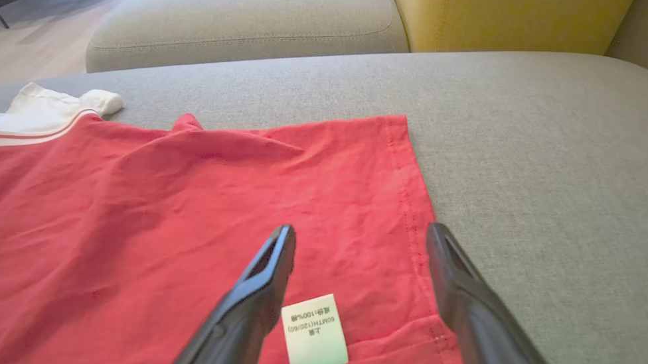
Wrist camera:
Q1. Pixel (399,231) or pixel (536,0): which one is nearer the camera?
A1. Pixel (399,231).

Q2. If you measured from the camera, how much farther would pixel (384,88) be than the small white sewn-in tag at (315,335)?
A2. 17.2 centimetres.

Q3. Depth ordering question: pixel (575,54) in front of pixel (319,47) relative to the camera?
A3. Yep.

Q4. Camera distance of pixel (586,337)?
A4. 14.1 centimetres.

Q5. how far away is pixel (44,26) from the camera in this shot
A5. 171.8 centimetres.

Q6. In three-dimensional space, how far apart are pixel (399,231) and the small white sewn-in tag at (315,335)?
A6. 7.6 centimetres.

